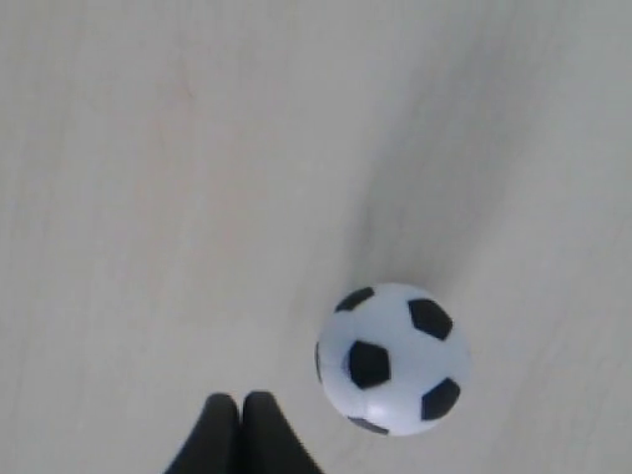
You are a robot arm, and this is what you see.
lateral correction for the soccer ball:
3.1 cm to the right
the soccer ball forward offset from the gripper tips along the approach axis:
1.2 cm
